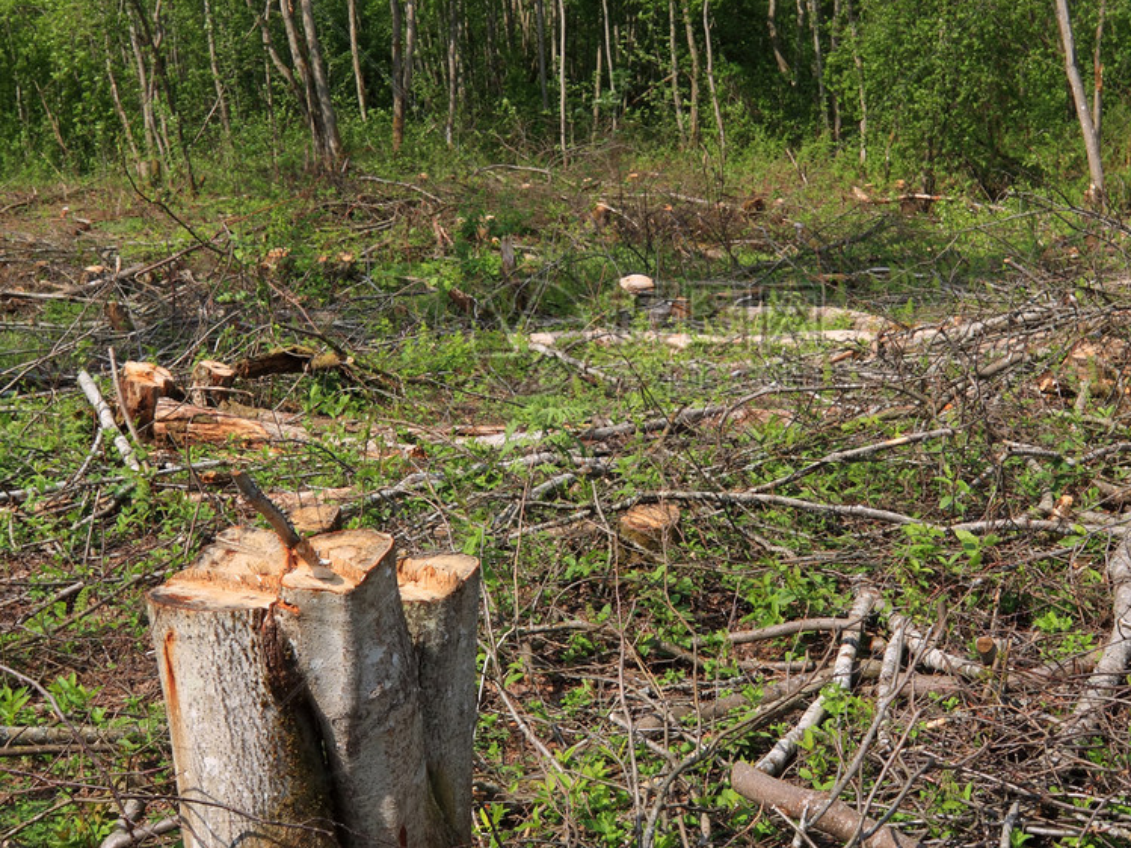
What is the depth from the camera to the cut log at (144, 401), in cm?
512.9
